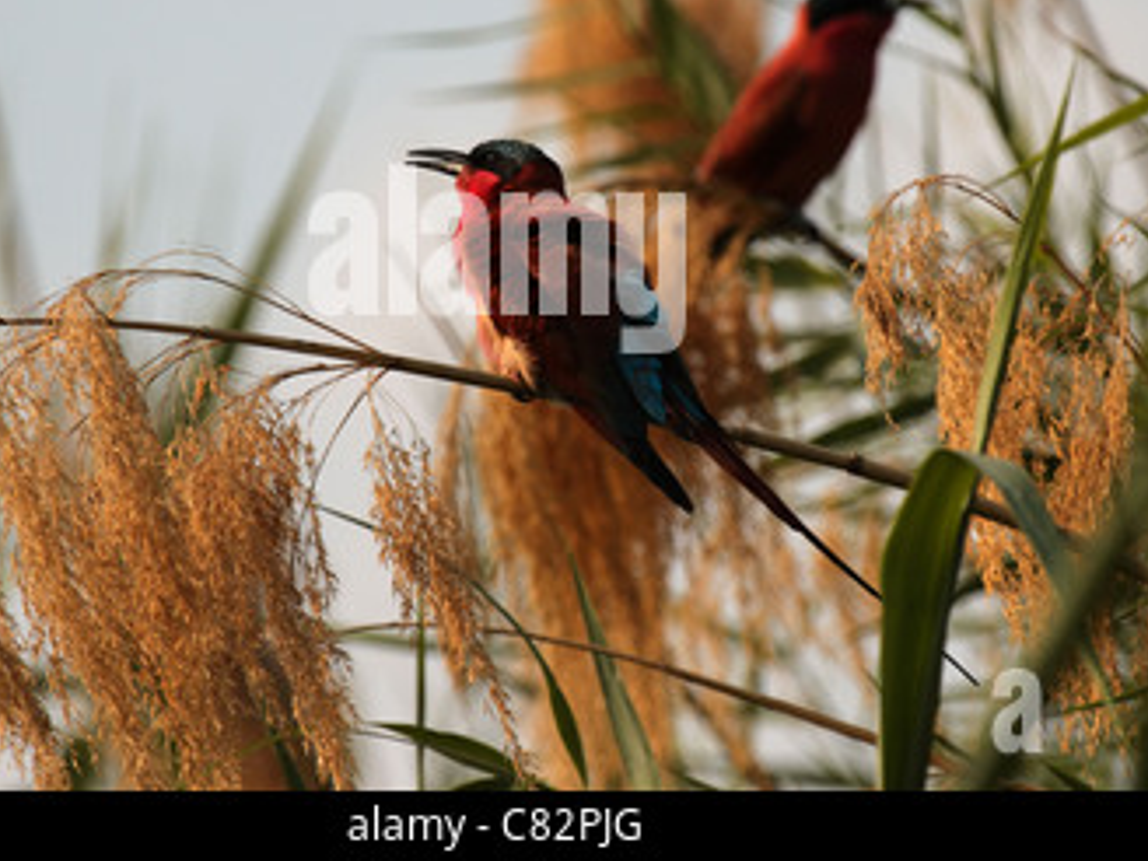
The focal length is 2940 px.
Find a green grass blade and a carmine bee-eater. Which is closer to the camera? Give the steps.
Green grass blade: pixel (943, 523), depth ≈ 60.8 cm
Carmine bee-eater: pixel (582, 316), depth ≈ 81.8 cm
Comparison: 60.8 < 81.8
Closer to the camera: green grass blade
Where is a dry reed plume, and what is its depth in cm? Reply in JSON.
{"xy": [141, 551], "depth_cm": 66.7}
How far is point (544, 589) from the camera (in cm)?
91.8
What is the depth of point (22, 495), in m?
0.672
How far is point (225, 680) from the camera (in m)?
0.679
